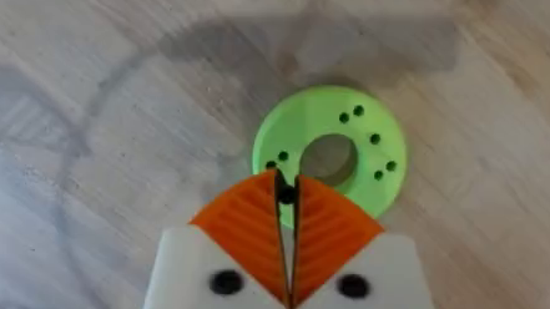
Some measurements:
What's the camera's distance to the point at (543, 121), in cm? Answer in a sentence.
From where the picture was taken, the point at (543, 121) is about 28.6 cm away.
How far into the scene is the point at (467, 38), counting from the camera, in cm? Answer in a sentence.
In this image, the depth of the point at (467, 38) is roughly 26.8 cm.
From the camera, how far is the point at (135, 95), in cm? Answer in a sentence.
From the lens, the point at (135, 95) is about 25.9 cm away.
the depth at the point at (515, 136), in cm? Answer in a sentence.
In camera coordinates, the point at (515, 136) has a depth of 28.6 cm.
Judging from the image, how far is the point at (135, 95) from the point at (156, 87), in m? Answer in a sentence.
A straight line from the point at (135, 95) to the point at (156, 87) would be 0.013 m long.
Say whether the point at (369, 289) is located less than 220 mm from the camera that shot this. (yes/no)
yes
